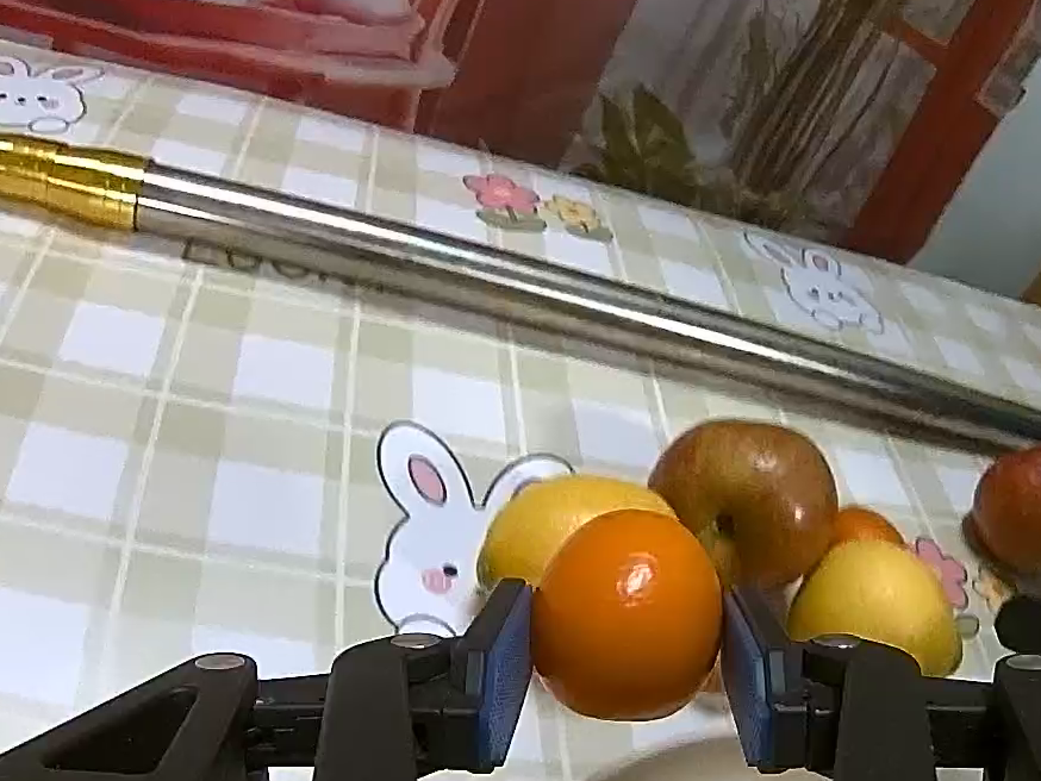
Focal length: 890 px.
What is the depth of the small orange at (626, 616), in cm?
14.5
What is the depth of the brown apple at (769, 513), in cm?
29.5
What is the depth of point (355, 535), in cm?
26.9
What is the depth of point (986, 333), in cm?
59.4
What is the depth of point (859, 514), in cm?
33.3
